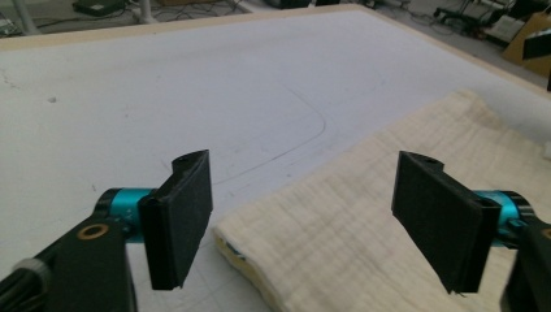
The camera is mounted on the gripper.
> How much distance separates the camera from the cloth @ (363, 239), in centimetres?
17.6 centimetres
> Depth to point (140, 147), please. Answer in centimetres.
20.0 centimetres
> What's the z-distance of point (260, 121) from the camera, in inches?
9.6 inches
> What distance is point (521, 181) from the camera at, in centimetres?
24.4 centimetres
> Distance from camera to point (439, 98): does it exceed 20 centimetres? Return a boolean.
true
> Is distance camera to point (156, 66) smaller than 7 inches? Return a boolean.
false
